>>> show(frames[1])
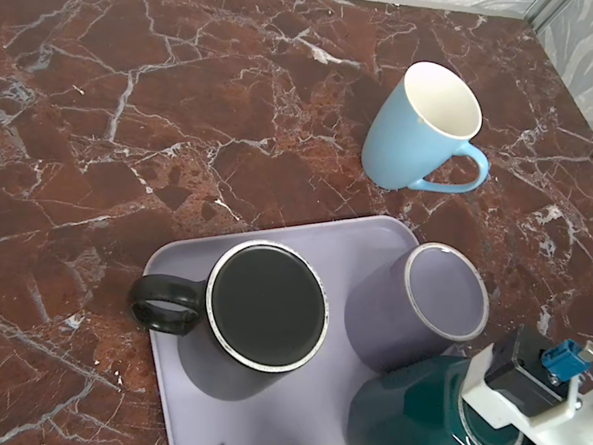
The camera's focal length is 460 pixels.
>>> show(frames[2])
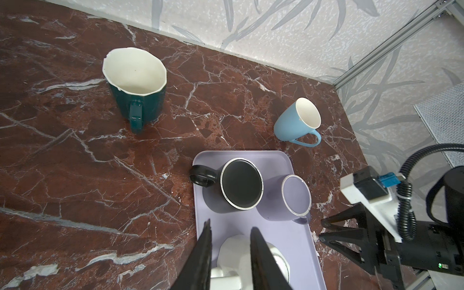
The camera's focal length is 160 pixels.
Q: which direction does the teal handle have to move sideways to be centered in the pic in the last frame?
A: right
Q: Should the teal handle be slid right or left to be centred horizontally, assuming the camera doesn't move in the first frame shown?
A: left
